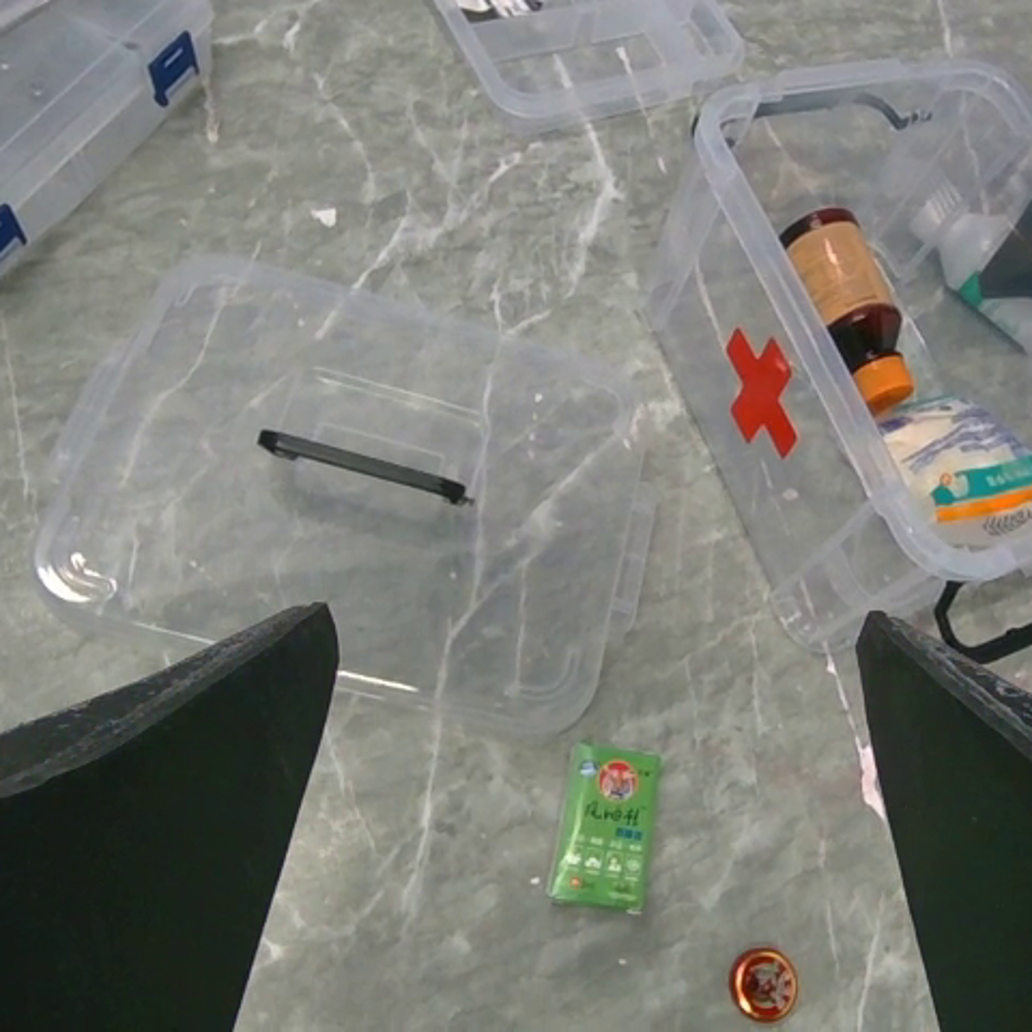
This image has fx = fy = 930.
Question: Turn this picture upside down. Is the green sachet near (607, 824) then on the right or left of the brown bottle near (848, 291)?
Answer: Right

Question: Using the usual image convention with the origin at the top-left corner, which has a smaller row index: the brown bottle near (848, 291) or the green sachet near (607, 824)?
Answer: The brown bottle

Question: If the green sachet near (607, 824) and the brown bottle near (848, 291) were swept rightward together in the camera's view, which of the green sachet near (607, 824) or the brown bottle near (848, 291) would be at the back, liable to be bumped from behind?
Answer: The green sachet

